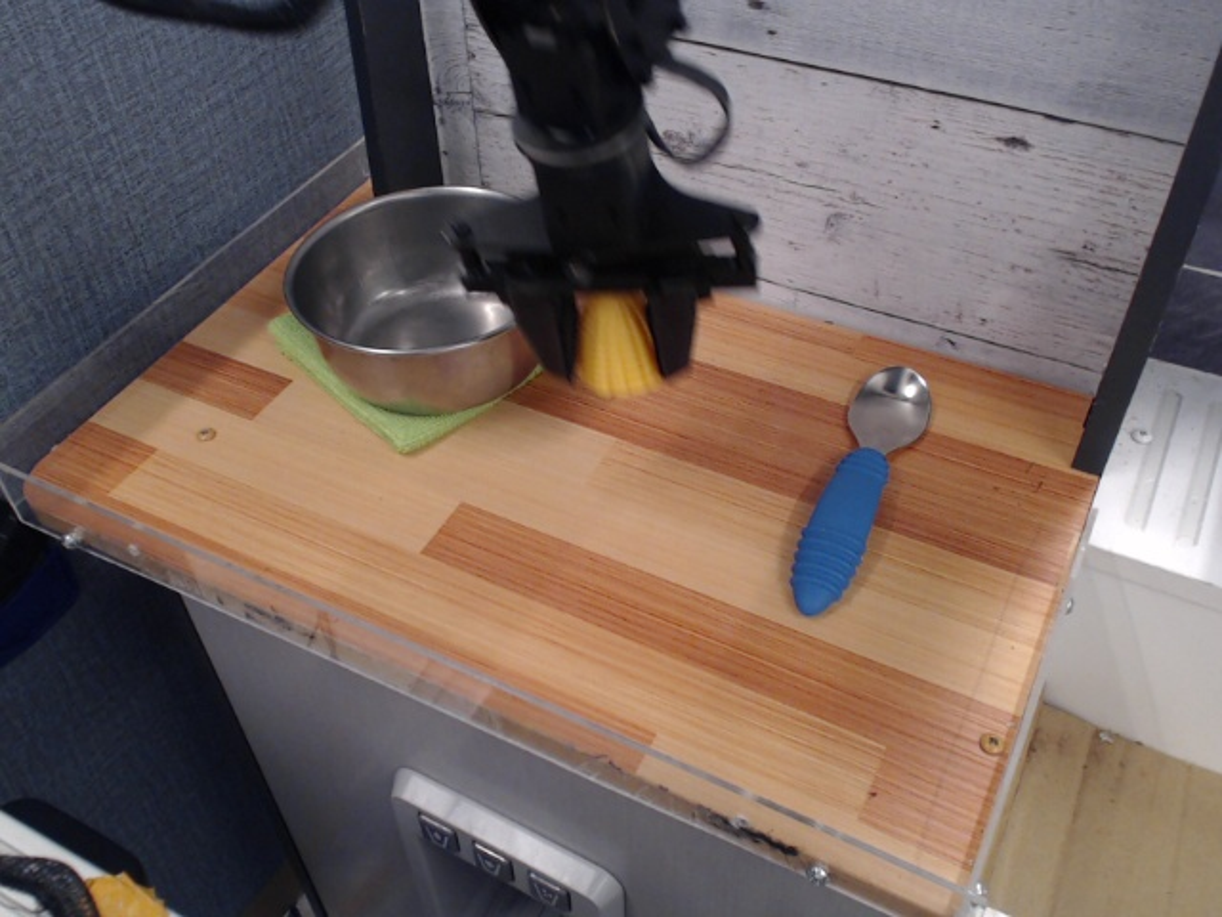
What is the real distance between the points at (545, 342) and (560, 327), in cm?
0.8
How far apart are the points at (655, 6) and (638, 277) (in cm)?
9.5
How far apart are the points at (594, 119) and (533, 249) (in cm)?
6.1
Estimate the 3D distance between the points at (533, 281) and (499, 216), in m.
0.024
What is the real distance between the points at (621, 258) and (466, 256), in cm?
5.2
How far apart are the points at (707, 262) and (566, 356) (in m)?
0.064
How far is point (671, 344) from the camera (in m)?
0.400
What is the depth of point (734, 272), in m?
0.381
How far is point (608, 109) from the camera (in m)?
0.324
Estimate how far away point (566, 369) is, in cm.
41.9
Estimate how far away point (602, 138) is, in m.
0.329
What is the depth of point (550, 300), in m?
0.388
